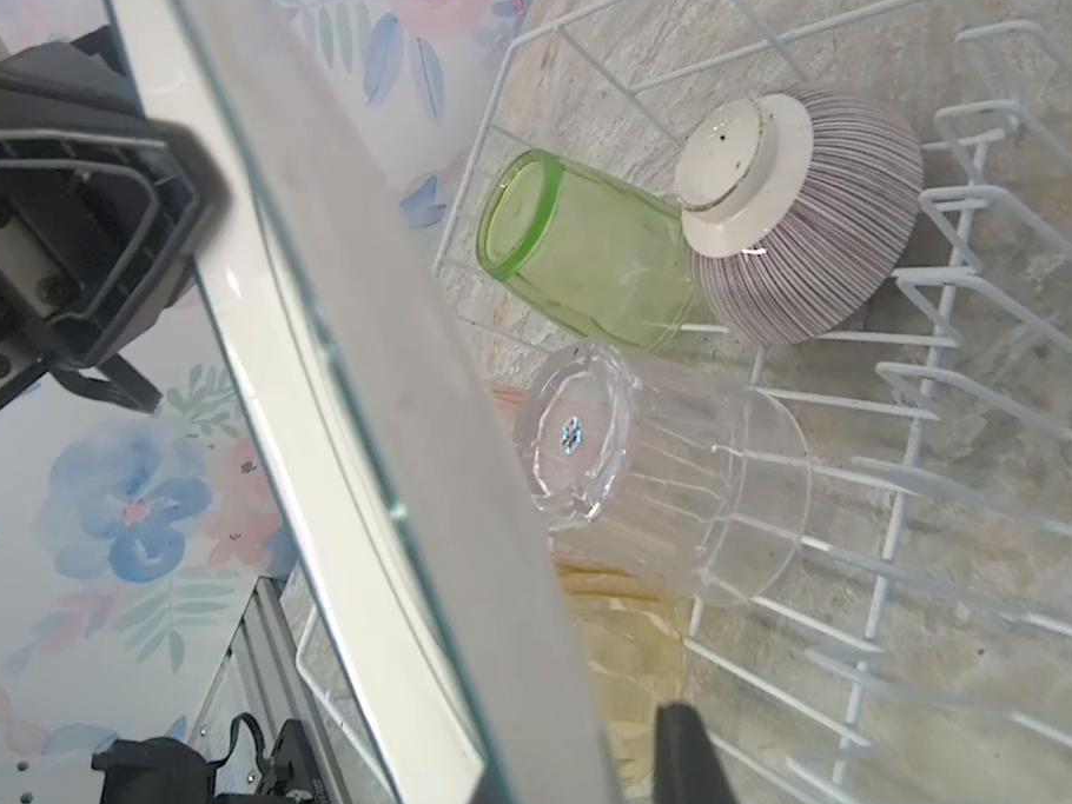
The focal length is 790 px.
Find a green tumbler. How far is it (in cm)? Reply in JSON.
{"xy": [581, 245], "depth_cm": 36.4}
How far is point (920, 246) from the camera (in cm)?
33.2
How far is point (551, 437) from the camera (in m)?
0.293
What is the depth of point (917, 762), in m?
0.260
